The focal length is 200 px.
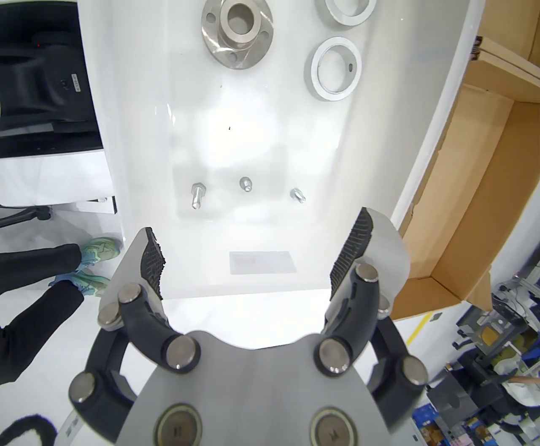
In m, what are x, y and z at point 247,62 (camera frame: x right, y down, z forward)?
(-0.009, -0.127, 0.163)

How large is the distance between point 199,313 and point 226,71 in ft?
1.01

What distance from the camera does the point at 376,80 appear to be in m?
0.19

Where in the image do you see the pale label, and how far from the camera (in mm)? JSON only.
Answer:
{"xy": [260, 262], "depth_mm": 188}

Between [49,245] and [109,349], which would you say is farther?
[49,245]

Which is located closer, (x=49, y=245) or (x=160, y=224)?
(x=160, y=224)

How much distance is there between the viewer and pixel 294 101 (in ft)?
0.61

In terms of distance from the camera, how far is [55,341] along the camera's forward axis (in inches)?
48.80

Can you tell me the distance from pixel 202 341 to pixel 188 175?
0.17 metres

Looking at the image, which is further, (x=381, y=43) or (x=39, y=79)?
(x=39, y=79)

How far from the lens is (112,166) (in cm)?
10.3

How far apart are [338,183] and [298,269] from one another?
0.12 metres

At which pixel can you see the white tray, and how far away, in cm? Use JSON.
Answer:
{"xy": [253, 126], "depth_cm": 19.2}

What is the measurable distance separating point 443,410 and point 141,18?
5274 mm

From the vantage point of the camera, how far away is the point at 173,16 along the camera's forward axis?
0.477 ft

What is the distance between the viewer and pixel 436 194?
272mm

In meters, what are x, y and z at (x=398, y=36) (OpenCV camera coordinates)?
(0.135, -0.172, 0.175)

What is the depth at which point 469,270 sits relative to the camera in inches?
11.90

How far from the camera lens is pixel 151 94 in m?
0.17
